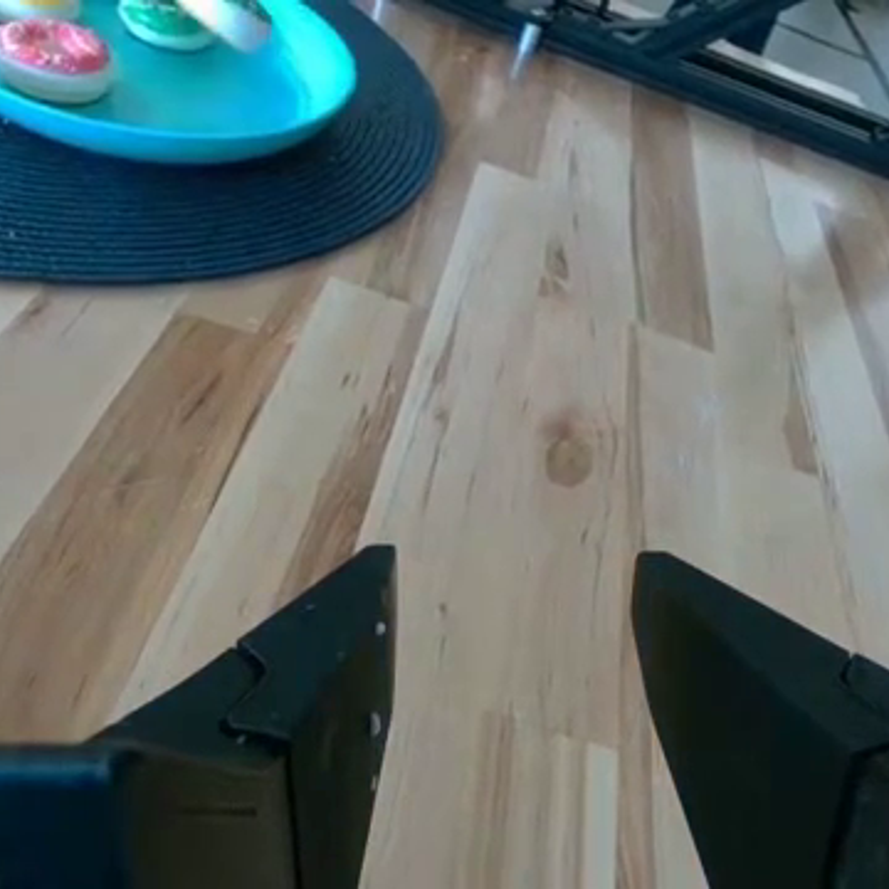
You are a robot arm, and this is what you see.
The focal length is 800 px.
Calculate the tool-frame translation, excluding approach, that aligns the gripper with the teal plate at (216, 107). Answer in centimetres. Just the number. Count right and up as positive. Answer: -13.0, 8.1
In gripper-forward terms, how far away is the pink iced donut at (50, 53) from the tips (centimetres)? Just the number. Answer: 28.7
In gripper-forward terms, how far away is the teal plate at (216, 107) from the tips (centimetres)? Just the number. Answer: 32.3
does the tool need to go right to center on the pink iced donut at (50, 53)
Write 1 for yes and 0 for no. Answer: 0
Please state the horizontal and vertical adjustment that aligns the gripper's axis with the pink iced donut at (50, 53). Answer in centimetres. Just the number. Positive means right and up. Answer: -19.0, 10.1
